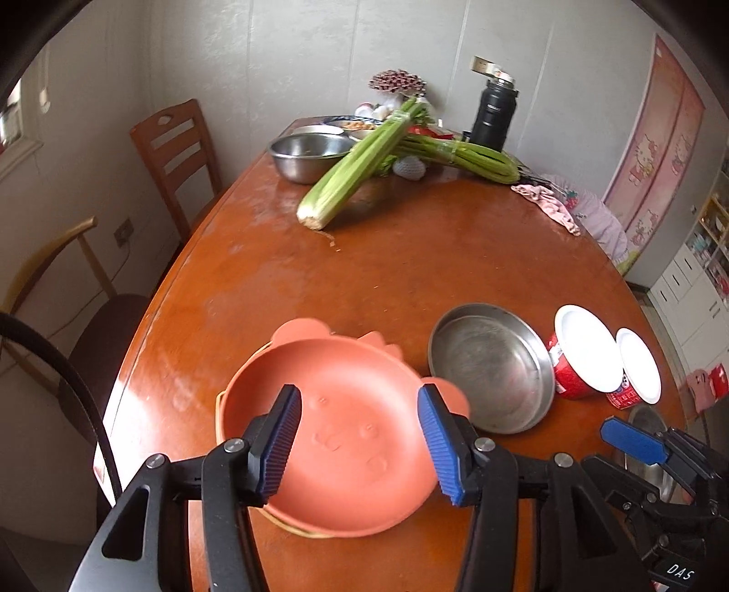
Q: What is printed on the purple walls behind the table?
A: The walls behind the table aren't purple; they're pale grey and plain.
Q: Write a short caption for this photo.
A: Robot grippers reach over a wooden dining table set with dishes and vegetables.
Q: Which one's nearer, the pink cloth near x=547, y=201 or the salmon bear-shaped plate near x=346, y=428? Answer in a sentence.
A: In the depth comparison of the pink cloth near x=547, y=201 and the salmon bear-shaped plate near x=346, y=428, the closer one is the salmon bear-shaped plate.
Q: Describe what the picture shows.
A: A wide-angle view of a brown wooden table holding an animal-shaped plate, metal dishes, red and white tubs, celery and a dark flask, with black and blue grippers in the foreground and chairs to the left.
